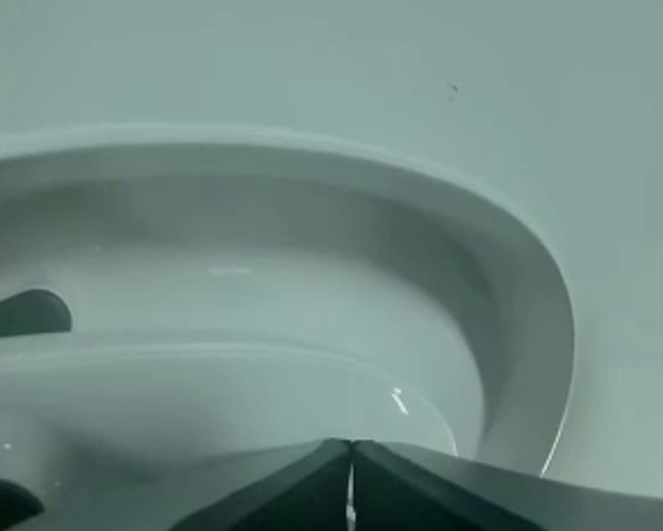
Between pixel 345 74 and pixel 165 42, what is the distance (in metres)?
0.065

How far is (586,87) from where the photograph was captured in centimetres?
17.0

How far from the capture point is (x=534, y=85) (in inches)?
6.09

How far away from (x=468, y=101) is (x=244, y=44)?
99 mm

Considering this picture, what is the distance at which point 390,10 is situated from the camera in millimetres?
124

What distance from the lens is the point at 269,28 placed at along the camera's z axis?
0.109 m

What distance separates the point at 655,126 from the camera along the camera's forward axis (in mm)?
203

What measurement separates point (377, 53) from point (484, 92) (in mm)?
57

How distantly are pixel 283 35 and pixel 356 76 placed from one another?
0.031 meters

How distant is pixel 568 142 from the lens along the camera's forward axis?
16.8 cm

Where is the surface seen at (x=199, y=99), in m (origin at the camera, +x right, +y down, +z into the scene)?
(-0.044, -0.055, 0.105)

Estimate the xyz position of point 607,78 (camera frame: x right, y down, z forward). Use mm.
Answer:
(184, -127, 176)

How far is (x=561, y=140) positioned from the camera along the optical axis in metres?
0.166

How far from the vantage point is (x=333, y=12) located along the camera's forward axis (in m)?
0.116

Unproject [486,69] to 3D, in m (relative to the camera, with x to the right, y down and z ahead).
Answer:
(0.073, -0.095, 0.143)

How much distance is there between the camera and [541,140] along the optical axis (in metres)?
0.161
